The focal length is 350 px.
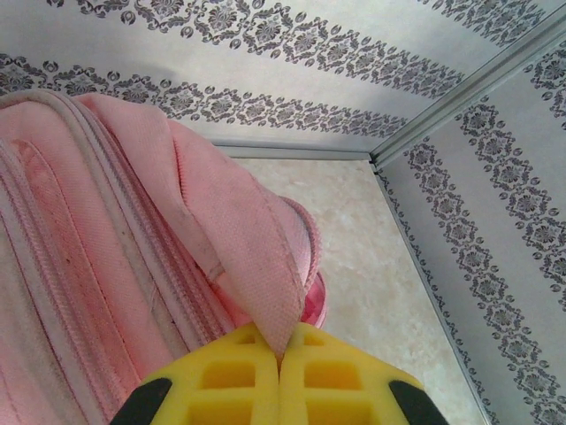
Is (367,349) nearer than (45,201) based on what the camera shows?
No

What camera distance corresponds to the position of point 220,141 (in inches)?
22.52

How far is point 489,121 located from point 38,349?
2.477 feet

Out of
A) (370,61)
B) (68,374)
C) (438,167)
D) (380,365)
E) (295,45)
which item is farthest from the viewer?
(438,167)

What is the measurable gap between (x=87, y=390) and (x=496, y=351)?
0.78 meters

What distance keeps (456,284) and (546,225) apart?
0.20 m

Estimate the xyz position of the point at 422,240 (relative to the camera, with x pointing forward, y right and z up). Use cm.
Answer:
(78.0, 32.6, -5.6)

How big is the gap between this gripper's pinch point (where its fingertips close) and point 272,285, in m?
0.02

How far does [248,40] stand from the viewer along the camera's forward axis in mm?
404

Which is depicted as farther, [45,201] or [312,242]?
[45,201]

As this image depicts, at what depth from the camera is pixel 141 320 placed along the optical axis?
0.340 feet

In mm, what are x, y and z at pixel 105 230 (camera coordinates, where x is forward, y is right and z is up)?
(109, -54, -5)

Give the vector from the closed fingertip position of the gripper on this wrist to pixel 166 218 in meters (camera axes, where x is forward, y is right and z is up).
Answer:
(0.010, -0.034, 0.033)

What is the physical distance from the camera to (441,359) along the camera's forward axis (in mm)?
627

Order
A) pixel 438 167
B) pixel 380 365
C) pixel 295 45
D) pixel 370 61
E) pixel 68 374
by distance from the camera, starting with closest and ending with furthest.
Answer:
pixel 380 365, pixel 68 374, pixel 295 45, pixel 370 61, pixel 438 167

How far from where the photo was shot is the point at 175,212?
0.326 feet

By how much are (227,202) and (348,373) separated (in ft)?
0.17

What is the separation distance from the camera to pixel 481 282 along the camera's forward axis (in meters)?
0.69

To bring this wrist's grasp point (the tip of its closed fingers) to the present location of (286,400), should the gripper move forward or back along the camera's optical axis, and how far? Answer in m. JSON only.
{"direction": "back", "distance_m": 0.035}

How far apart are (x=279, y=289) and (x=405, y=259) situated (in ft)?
2.20

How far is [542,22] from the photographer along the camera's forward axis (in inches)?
21.81

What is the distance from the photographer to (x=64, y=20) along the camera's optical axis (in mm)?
312

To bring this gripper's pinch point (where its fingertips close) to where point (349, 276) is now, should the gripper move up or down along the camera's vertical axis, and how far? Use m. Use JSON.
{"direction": "down", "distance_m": 0.069}

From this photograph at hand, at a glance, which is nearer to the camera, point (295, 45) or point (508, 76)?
point (295, 45)

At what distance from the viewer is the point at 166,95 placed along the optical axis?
44.2 centimetres

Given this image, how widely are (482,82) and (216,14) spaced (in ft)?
1.73

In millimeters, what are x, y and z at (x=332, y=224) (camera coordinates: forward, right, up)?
(623, 100, -16)
